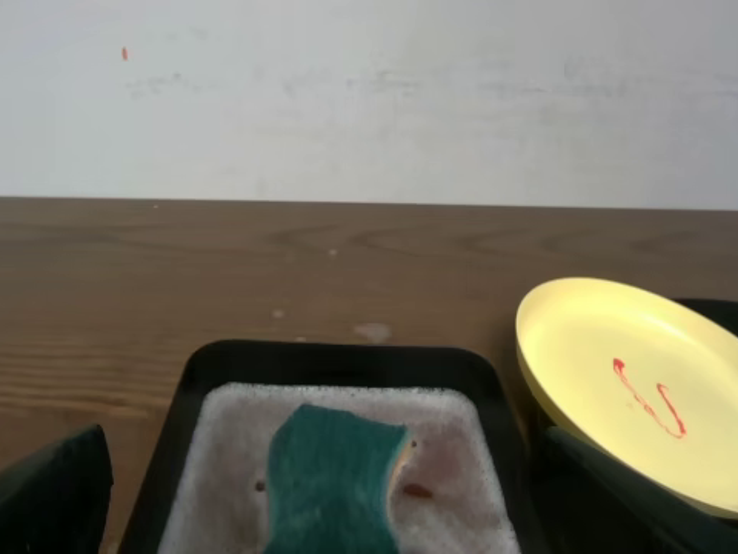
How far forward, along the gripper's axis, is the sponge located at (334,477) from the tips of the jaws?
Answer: 10.7 cm.
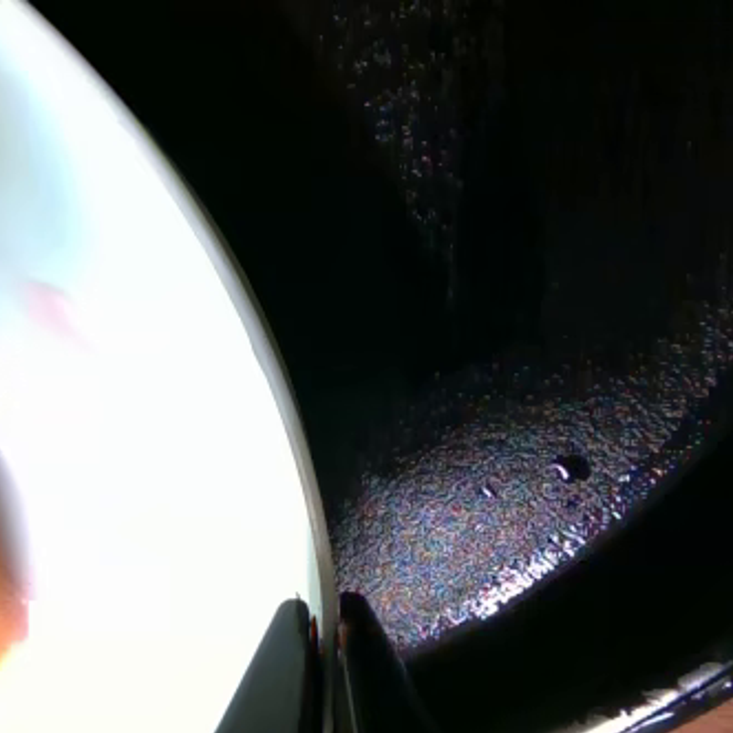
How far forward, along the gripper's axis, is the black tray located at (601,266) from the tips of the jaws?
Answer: 1.7 cm.
